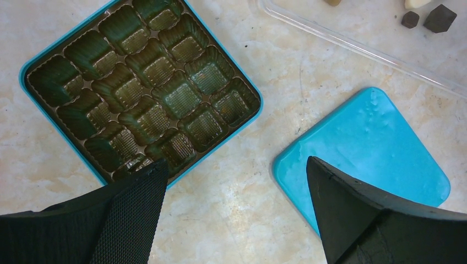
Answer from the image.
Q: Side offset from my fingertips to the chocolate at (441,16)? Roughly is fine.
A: right: 27 cm
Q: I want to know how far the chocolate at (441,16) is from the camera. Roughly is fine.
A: 31 cm
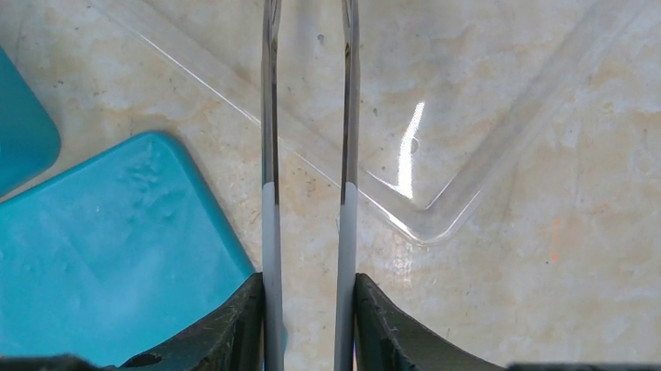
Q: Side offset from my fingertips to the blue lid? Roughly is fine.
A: left: 14 cm
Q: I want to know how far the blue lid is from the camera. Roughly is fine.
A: 27 cm
